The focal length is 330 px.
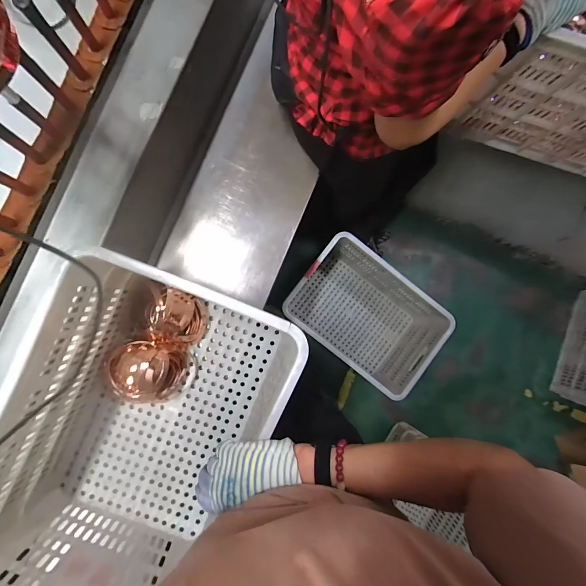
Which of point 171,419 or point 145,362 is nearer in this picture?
point 145,362

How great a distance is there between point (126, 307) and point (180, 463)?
341mm

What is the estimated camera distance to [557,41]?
476 millimetres

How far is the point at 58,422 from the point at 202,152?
1.917 ft

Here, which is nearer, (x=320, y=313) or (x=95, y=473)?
(x=95, y=473)

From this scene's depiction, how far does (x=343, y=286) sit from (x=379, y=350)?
0.286 meters

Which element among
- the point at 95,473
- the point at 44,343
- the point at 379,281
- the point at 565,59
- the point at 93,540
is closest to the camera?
the point at 44,343

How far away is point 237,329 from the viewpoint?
696mm

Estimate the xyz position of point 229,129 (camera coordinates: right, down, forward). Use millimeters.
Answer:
(-137, -355, 705)

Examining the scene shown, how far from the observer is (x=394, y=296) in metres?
1.198

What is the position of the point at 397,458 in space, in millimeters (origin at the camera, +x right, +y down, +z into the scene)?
(128, 203, 400)

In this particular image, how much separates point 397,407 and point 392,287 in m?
0.450

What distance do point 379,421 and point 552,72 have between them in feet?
3.778

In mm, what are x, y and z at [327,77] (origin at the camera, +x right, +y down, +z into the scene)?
(50, -317, 478)

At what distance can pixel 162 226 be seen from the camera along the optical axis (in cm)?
67.2

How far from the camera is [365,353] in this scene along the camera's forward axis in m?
1.270

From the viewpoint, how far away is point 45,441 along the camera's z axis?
21.41 inches

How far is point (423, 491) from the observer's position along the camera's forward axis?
372mm

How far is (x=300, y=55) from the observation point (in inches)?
18.95

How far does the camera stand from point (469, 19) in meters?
0.242

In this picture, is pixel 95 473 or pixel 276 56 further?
pixel 95 473

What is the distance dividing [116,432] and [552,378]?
143.7 centimetres

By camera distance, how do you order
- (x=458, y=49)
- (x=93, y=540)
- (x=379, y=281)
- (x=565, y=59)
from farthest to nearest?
(x=379, y=281), (x=93, y=540), (x=565, y=59), (x=458, y=49)
